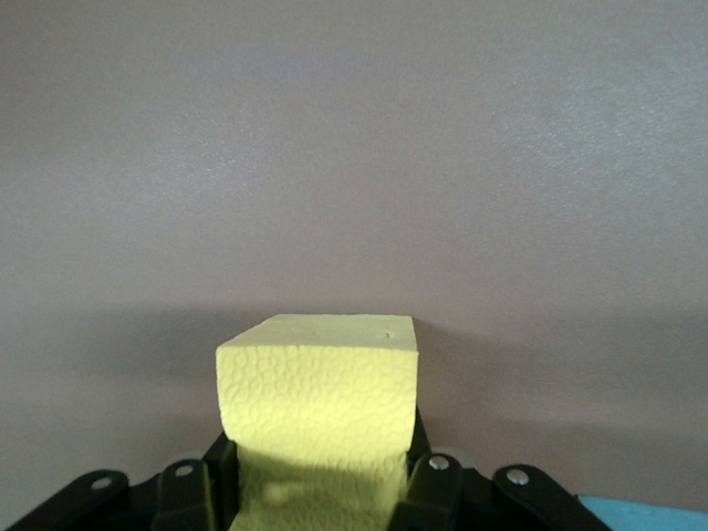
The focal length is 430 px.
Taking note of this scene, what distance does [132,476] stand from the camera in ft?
0.687

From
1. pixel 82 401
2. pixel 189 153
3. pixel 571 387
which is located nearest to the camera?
pixel 571 387

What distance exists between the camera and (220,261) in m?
0.192

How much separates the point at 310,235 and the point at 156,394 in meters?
0.108

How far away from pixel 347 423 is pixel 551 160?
12.4 cm

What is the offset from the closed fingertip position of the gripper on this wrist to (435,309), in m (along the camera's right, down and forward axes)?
(0.043, -0.042, 0.013)

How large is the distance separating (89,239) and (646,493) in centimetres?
26.6

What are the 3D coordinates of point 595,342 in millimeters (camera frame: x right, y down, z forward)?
(94, 30, 167)

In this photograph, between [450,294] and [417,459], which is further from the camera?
[450,294]

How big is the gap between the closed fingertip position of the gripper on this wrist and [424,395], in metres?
0.043

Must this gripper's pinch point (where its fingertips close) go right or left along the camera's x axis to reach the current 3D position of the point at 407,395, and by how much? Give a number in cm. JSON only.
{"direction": "right", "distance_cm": 2.5}

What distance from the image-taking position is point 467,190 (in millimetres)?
171

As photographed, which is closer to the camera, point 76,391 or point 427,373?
point 427,373

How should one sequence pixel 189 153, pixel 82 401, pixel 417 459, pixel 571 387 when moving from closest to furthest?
pixel 417 459 < pixel 571 387 < pixel 189 153 < pixel 82 401

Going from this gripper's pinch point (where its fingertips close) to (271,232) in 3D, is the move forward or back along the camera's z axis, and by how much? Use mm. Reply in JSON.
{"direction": "forward", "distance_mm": 23}

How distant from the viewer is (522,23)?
16.3cm

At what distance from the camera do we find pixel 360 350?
11.6 cm

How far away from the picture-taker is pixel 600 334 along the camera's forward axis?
16.6 centimetres

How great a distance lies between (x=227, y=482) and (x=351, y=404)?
42 millimetres

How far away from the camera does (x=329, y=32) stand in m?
0.176

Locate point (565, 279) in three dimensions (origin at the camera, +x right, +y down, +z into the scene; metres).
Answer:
(0.082, 0.005, 0.167)

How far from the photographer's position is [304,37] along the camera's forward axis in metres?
0.178

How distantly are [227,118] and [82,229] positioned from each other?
90 millimetres

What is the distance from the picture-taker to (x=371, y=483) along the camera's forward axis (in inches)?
4.63

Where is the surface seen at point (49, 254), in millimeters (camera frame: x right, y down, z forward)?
(-151, -6, 208)

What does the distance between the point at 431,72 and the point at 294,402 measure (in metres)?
0.135

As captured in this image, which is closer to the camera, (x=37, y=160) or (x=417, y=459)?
(x=417, y=459)
